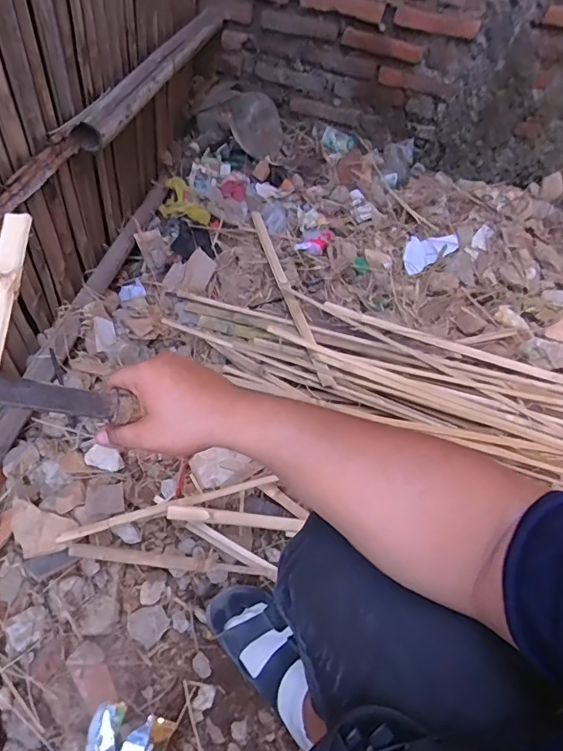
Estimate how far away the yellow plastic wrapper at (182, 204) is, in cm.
121.5
